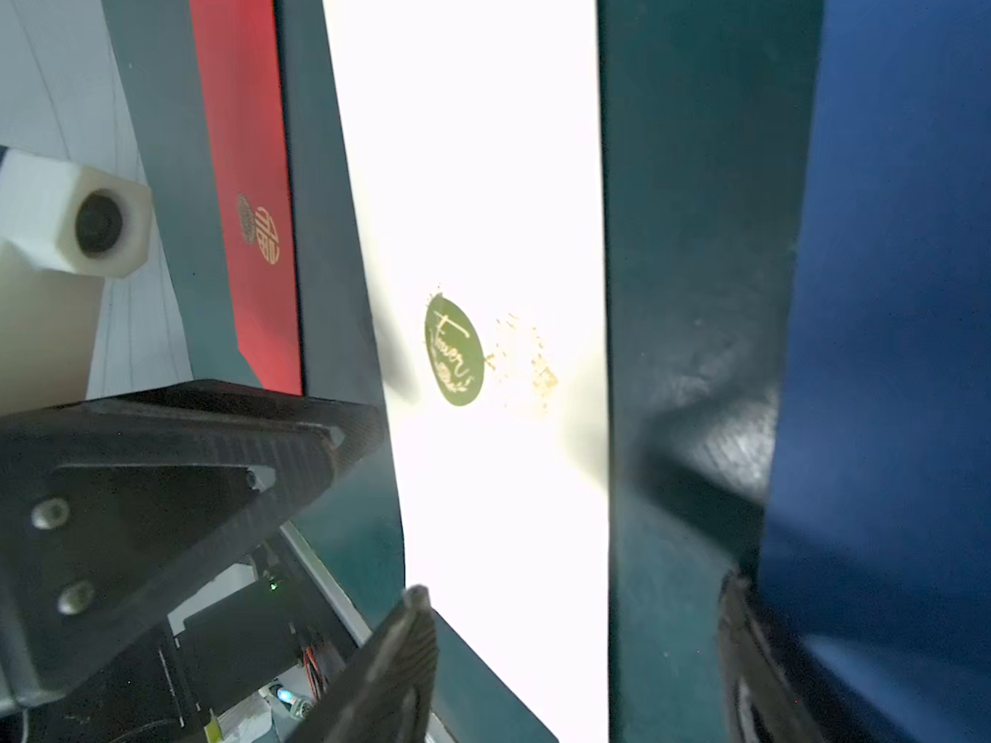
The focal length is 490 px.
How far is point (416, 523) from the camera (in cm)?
18.9
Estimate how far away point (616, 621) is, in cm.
12.0
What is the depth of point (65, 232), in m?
0.134
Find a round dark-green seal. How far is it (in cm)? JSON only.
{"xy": [449, 333], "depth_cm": 14.3}
